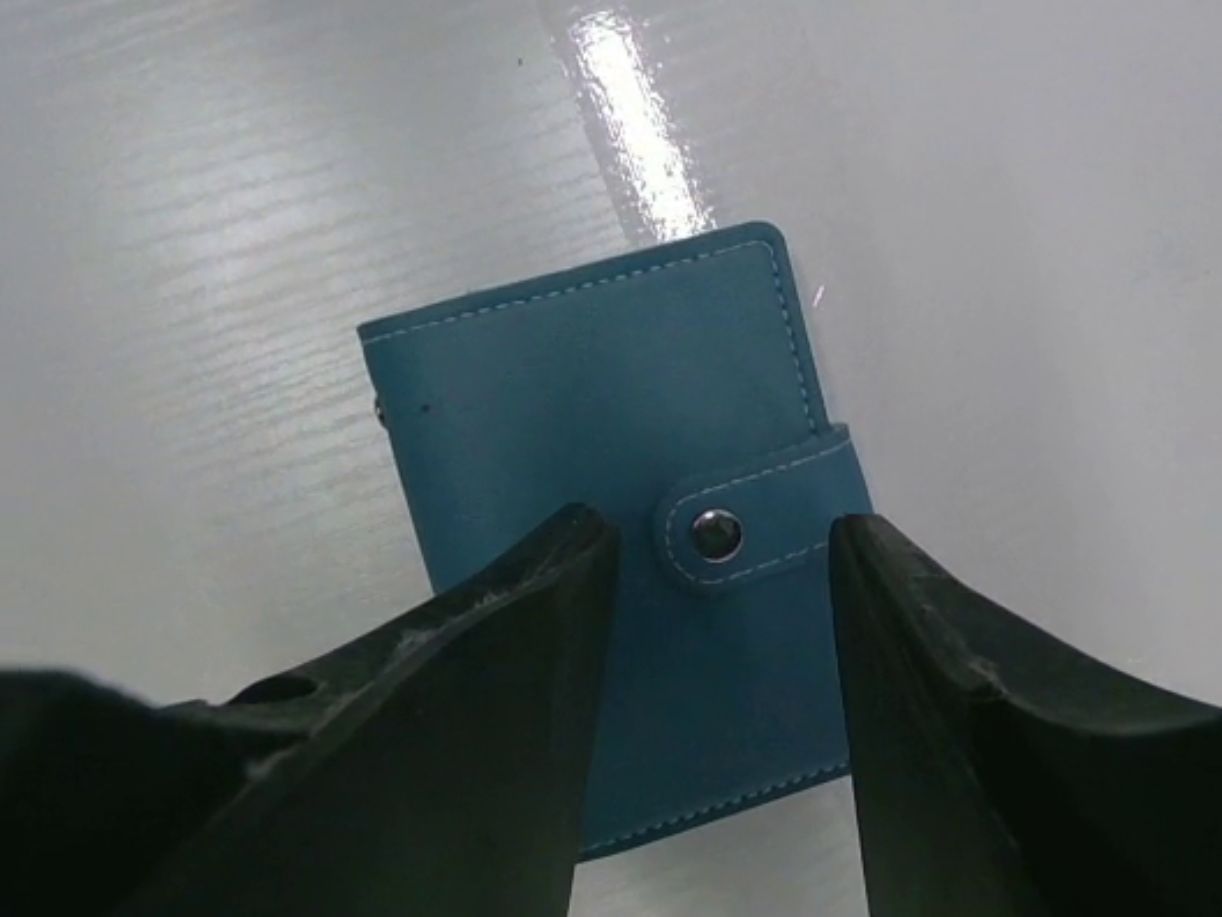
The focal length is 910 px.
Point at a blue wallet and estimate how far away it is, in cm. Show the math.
Location: (639, 385)
Endpoints: (569, 272), (731, 811)
Size in pixels = sqrt((731 - 569)^2 + (811 - 272)^2) = 563 px
Actual size ≈ 10.3 cm
Distance from the camera = focal length * actual size / size in pixels = 910 * 10.3 / 563 = 16.6 cm
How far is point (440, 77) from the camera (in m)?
0.17
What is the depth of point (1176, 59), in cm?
19.3
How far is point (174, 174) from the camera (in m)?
0.17
